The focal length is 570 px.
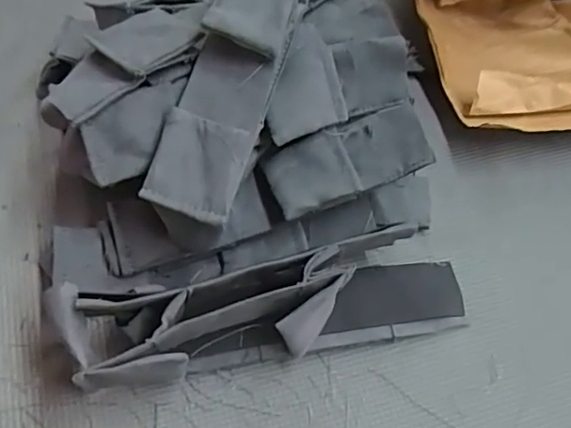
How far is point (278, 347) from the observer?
1.071ft

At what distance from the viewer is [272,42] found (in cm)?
31.2

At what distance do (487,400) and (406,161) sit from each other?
14.8cm

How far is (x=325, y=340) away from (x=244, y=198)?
98 millimetres

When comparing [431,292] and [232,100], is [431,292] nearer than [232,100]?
No

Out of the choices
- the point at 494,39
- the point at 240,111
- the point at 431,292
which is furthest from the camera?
the point at 494,39

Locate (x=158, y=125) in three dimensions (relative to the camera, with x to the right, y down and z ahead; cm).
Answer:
(-6.9, -4.8, 31.8)

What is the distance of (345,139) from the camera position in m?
0.354

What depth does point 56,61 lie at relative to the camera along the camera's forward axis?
1.356ft

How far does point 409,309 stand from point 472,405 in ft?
0.212

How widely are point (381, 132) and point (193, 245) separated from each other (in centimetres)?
13.3

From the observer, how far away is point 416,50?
46.2 centimetres

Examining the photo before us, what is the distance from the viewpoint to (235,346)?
0.330 m

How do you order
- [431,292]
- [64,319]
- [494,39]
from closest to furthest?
1. [64,319]
2. [431,292]
3. [494,39]

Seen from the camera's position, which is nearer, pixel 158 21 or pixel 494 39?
pixel 158 21

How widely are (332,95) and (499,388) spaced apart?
0.656ft

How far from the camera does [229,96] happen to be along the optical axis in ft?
1.040

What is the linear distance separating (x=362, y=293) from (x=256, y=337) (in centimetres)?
6.8

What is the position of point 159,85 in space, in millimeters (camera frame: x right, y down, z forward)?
(-70, -72, 323)

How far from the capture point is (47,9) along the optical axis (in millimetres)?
453

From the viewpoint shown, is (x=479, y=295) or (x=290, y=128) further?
(x=479, y=295)

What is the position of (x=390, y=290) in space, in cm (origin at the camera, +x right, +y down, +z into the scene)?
(6.5, 4.7, 34.9)

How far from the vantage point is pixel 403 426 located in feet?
1.050
